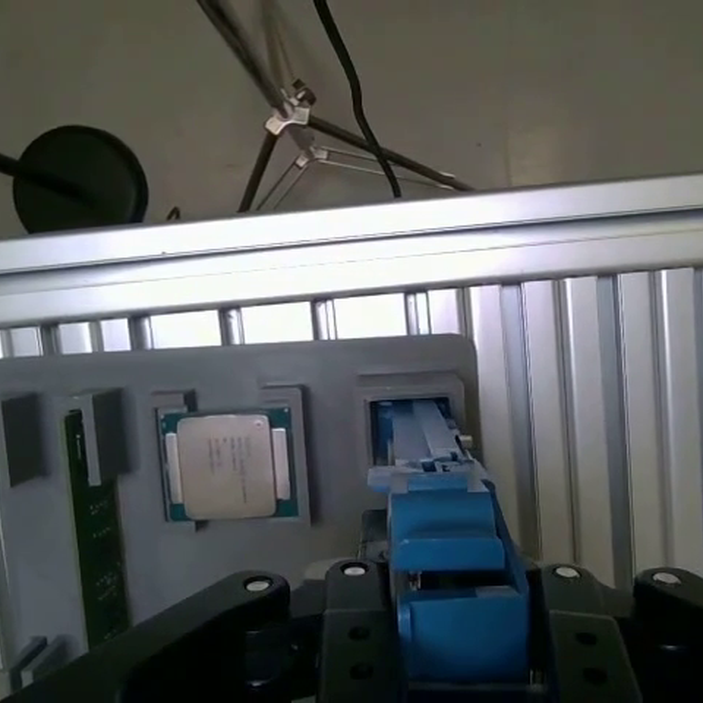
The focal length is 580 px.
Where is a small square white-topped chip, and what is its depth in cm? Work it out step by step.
Location: (227, 467)
Opposite edges: (222, 414), (230, 518)
Size in the image = √((230 - 222)² + (518 - 414)²) = 104 px
True size ≈ 4.3 cm
Depth = focal length × true size / size in the image = 580 × 4.3 / 104 = 24.0 cm
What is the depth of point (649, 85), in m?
0.998
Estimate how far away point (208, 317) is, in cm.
24.4
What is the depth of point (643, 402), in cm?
24.3
